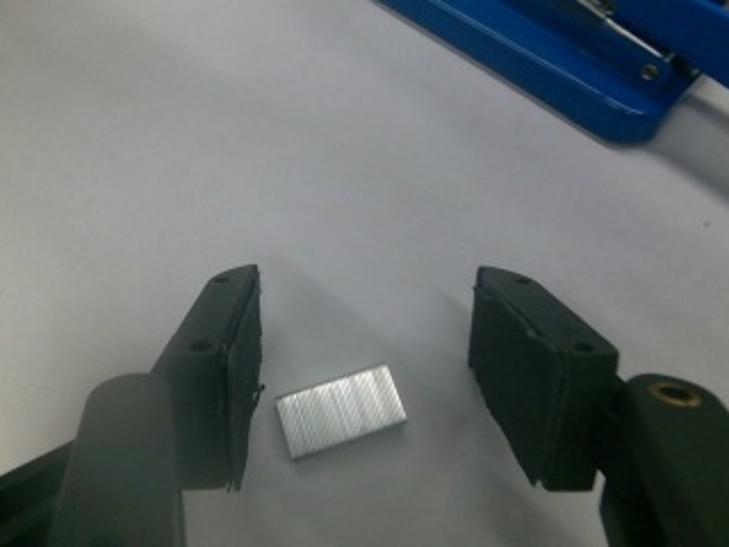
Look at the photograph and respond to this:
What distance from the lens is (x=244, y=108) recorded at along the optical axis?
134 mm

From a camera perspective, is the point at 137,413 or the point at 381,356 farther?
the point at 381,356

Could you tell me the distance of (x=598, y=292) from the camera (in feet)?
0.40

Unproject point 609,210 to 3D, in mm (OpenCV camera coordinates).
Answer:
(62, -16, 131)

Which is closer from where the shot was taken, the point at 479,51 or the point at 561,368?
the point at 561,368

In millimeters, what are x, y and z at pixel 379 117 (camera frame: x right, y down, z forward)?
(4, -43, 137)

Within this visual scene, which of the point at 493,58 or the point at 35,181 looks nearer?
the point at 35,181

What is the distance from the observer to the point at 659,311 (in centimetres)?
12.1

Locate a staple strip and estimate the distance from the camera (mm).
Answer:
(342, 409), 107 mm

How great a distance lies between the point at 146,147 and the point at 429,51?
8.5 centimetres

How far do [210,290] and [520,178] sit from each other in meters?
0.09

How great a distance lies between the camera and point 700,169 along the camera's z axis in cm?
13.7

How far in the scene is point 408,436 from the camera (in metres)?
0.11

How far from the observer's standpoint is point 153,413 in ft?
0.19

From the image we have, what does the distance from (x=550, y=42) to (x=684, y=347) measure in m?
0.08

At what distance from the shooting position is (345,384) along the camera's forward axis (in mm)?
109

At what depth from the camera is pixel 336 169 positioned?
129mm

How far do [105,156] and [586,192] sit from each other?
126mm
